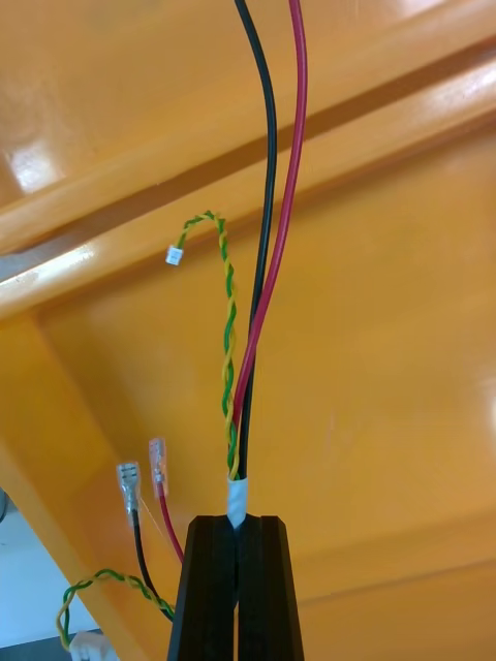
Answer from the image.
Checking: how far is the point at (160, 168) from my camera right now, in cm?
around 15.1 centimetres
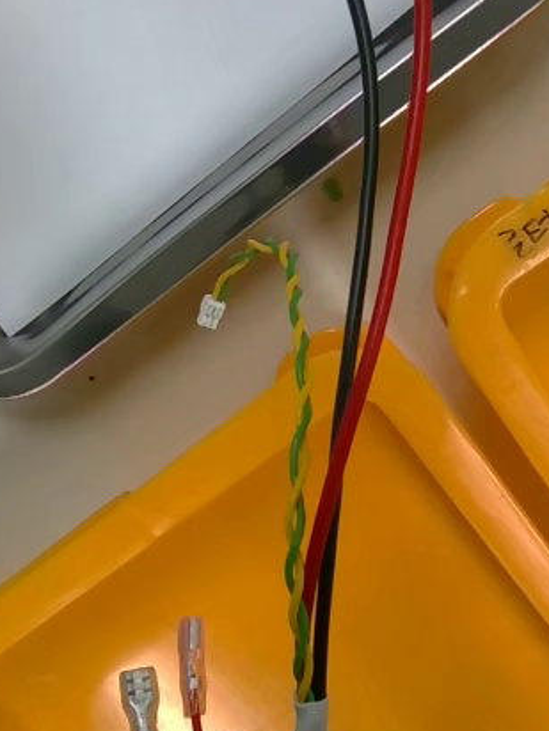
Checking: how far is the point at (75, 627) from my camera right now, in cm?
around 29.5 centimetres
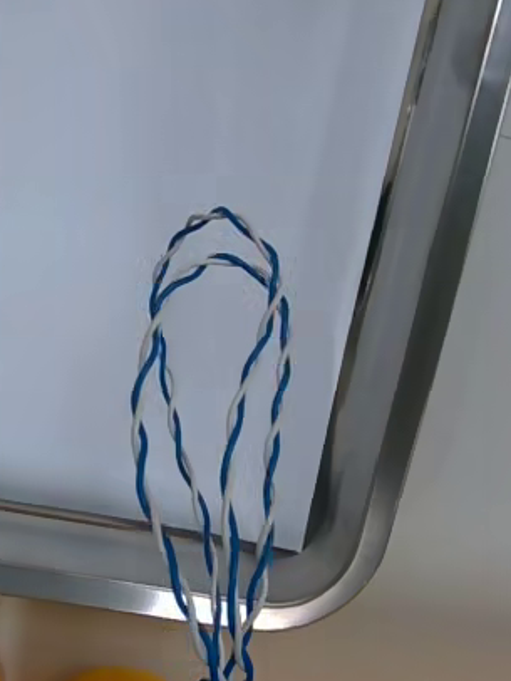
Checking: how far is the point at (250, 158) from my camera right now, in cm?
around 23.0 centimetres
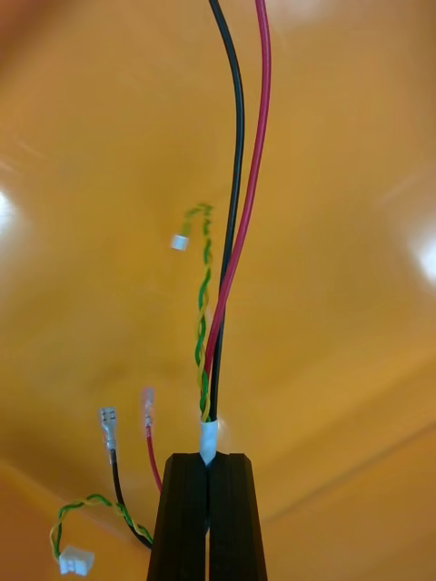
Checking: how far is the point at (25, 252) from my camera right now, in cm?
around 15.0 centimetres
